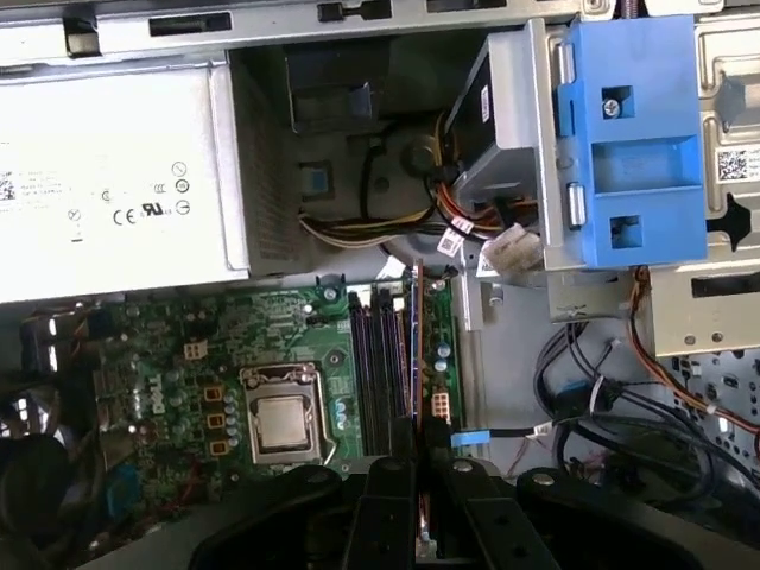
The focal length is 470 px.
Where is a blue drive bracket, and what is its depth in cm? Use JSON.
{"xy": [629, 107], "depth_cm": 15.7}
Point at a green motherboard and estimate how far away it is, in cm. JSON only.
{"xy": [228, 388], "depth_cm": 31.3}
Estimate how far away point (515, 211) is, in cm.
30.0
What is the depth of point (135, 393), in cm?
31.4
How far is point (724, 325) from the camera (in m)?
0.17
